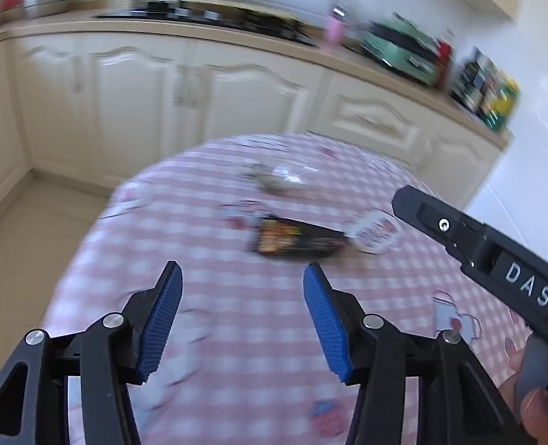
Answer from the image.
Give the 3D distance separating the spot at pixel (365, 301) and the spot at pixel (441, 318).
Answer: ~102 mm
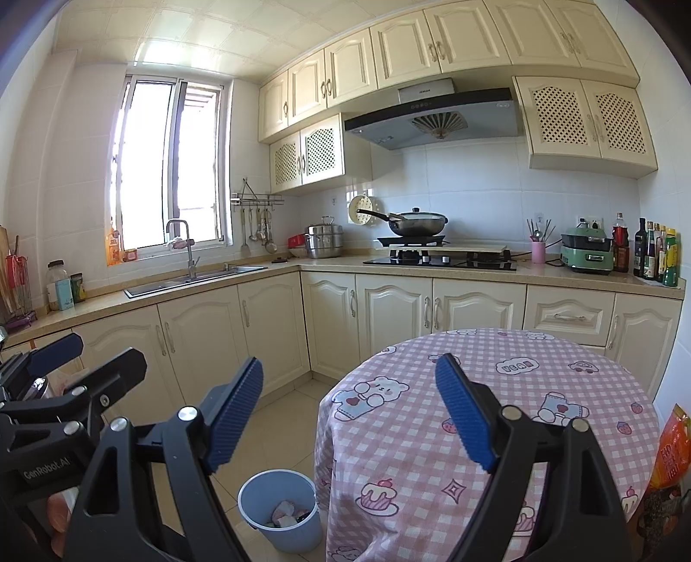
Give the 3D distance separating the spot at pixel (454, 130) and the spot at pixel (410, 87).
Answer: ~345 mm
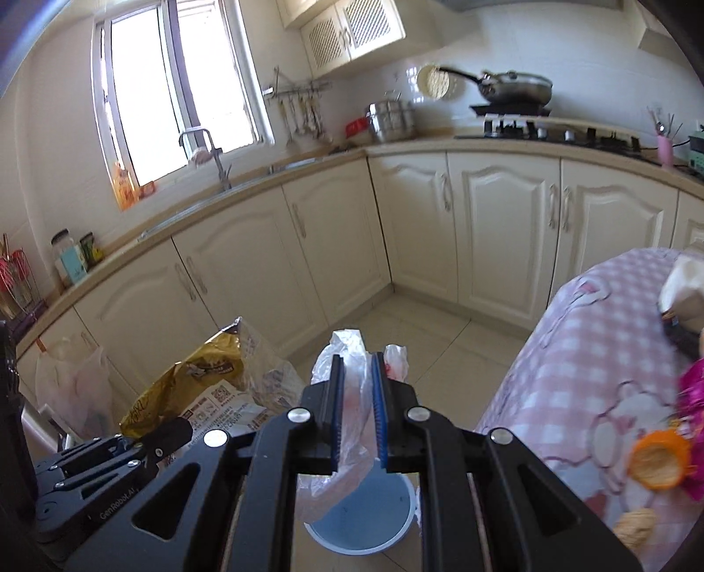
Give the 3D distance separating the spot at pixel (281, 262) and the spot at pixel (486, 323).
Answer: ~900 mm
